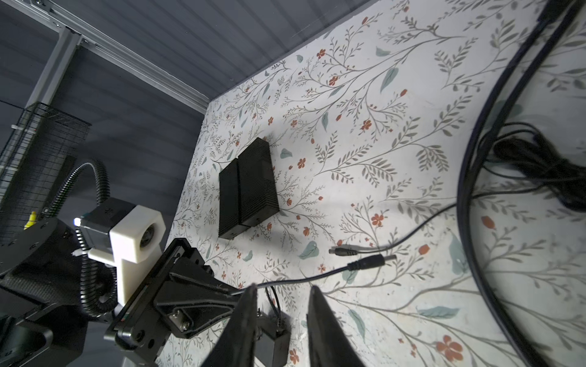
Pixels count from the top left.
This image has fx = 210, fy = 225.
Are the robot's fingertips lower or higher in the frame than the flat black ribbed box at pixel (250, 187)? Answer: Lower.
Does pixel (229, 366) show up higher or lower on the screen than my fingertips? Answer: Lower.
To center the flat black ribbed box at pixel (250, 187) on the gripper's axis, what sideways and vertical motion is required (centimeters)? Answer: Left 5 centimetres, then down 9 centimetres.
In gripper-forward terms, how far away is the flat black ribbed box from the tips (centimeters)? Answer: 26 centimetres.
